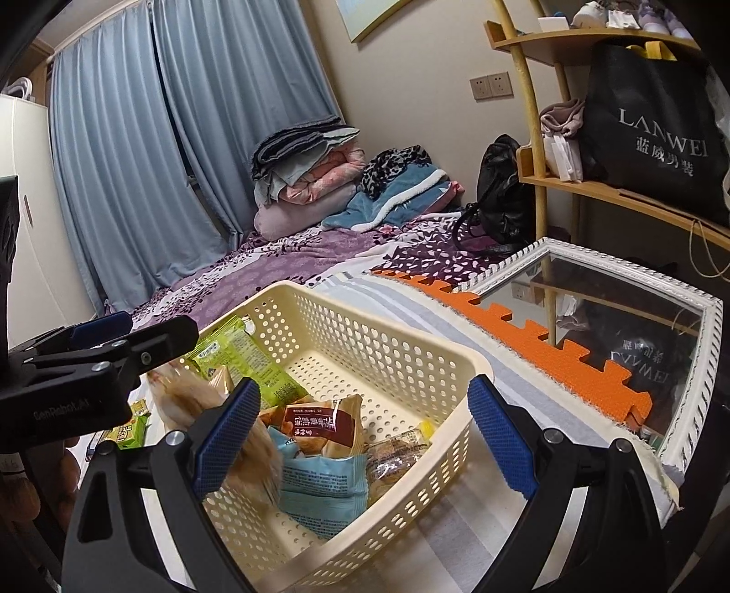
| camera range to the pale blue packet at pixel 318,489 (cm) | 16.2 |
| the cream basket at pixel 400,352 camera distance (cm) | 20.5 |
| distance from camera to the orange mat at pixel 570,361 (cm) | 23.0 |
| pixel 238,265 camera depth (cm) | 121.9 |
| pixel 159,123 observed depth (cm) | 98.6 |
